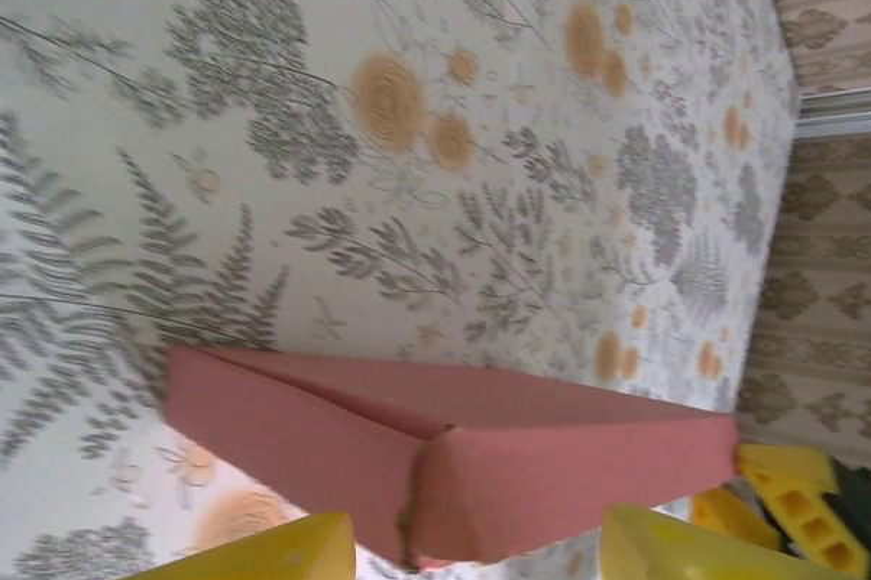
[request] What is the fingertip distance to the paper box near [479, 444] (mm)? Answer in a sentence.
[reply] The paper box near [479, 444] lies roughly 25 mm from the fingertips.
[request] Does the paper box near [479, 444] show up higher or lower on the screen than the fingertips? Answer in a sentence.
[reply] In the shot, the paper box near [479, 444] appears higher than the fingertips.
